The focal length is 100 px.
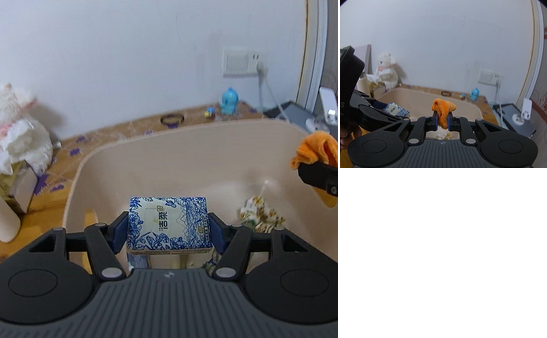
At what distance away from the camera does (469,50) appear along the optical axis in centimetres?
51.3

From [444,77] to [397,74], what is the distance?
32.6 cm

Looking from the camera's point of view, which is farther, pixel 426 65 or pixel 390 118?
pixel 426 65

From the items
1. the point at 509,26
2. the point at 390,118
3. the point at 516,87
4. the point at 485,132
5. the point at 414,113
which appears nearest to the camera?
the point at 485,132

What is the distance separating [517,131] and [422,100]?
0.51 meters

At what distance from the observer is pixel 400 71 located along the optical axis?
1.972ft

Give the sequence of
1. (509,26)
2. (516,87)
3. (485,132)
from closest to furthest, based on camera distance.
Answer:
(485,132), (509,26), (516,87)

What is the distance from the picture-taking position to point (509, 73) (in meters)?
0.54

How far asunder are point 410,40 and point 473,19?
1.307ft

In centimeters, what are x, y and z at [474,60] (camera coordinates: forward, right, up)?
(53.6, 18.8, 17.9)

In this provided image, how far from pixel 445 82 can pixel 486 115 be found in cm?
32.1

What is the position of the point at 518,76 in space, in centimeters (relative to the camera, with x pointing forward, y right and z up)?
(53.7, 54.8, 10.6)

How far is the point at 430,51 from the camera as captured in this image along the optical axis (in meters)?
0.53

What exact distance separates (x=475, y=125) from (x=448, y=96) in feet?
1.52

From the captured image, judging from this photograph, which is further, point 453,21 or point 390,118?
point 453,21

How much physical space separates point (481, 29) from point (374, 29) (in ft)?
2.40

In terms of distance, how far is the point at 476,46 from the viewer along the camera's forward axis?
1.629 ft

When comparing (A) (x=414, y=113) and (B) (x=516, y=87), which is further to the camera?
(B) (x=516, y=87)

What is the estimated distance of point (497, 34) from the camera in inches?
17.43

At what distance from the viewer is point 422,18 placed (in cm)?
44.2

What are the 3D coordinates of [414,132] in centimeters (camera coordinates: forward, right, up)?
(6.8, -2.2, -3.3)

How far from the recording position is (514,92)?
59.2cm

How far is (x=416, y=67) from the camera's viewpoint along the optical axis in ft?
1.91
